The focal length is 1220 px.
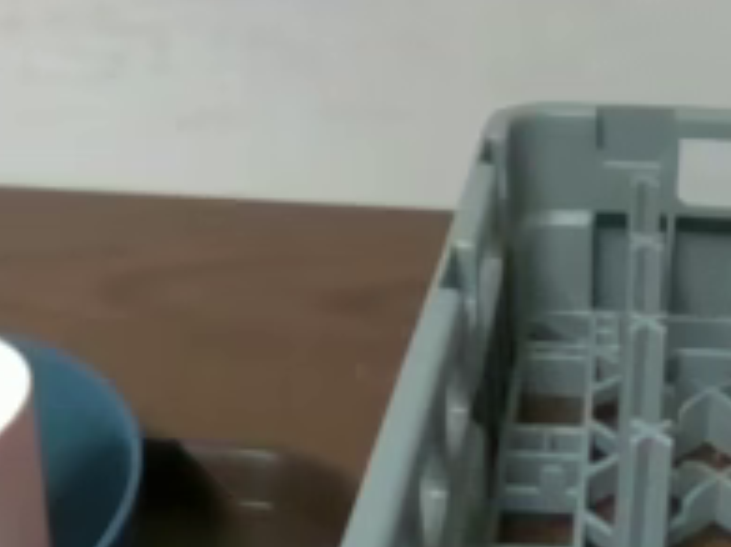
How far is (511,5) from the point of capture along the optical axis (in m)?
0.568

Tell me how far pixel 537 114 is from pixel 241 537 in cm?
17.9

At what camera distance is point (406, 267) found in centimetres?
56.5

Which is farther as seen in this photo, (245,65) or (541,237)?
(245,65)

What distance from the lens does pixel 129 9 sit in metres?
0.617

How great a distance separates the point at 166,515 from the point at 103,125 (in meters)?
0.293

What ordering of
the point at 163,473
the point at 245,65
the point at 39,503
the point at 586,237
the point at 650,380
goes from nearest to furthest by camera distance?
the point at 39,503 → the point at 650,380 → the point at 163,473 → the point at 586,237 → the point at 245,65

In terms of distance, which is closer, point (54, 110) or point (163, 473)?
point (163, 473)

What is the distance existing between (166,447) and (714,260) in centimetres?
20.5

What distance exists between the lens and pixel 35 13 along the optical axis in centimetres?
63.0

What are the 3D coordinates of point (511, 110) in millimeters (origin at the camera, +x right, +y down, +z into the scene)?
(54, -58, 441)

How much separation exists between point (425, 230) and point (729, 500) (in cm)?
25.8

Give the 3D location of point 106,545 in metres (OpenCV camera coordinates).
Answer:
(-0.065, 0.070, 0.323)

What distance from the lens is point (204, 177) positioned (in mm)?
646

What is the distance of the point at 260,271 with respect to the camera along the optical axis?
22.39 inches

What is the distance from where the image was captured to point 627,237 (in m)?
0.447

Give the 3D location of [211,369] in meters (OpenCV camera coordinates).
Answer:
(-0.058, 0.038, 0.494)

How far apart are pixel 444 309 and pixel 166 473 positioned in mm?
140

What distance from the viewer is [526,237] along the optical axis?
1.476 feet

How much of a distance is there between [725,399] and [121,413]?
0.643 feet

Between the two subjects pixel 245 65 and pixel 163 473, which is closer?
pixel 163 473

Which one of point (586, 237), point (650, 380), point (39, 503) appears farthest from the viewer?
point (586, 237)

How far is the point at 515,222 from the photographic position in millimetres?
445
